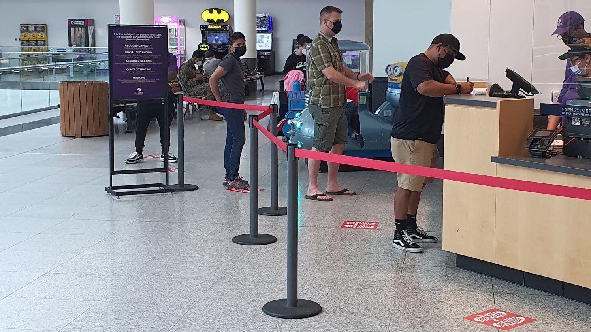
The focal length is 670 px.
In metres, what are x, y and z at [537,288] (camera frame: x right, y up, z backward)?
(1.48, -0.75, -4.07)

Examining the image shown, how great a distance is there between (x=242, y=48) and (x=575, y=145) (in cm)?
386

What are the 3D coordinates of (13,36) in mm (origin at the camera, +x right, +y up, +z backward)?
(-12862, 5922, -30359)

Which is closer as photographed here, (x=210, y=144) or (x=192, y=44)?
(x=210, y=144)

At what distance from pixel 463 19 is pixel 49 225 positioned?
505 centimetres

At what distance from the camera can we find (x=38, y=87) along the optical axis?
15195mm

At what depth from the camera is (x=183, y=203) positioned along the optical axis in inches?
253

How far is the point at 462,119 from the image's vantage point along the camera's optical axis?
14.0 feet

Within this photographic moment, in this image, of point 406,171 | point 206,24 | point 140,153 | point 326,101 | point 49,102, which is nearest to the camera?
point 406,171

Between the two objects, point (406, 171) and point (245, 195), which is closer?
point (406, 171)

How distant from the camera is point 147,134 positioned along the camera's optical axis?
1129 cm

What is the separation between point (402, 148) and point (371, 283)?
3.66 feet

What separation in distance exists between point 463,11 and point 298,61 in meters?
4.21

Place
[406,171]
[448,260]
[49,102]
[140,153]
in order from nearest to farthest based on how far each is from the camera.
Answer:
[406,171] → [448,260] → [140,153] → [49,102]

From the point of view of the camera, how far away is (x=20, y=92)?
1417 centimetres

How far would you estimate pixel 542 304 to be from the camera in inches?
152

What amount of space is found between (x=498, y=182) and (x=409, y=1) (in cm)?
643

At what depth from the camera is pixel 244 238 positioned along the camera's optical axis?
512 cm

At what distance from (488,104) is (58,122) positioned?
10.5m

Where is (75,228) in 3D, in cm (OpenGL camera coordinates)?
(-182, -52, -552)

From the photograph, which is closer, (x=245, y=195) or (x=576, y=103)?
(x=576, y=103)

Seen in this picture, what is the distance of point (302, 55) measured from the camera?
11367 mm

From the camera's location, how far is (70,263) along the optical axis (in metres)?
4.61
